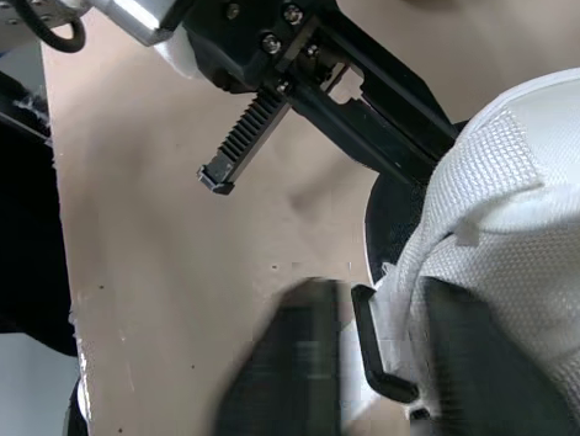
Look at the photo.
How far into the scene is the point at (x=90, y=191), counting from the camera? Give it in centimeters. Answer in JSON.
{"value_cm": 28.4}
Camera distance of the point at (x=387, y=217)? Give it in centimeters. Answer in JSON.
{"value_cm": 17.2}
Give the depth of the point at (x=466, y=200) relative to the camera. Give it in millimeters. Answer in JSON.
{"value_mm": 81}
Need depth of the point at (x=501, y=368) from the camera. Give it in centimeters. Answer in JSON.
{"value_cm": 6.5}
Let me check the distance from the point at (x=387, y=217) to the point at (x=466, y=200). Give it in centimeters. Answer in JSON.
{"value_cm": 9.1}
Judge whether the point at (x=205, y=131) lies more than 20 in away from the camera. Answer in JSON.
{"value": false}
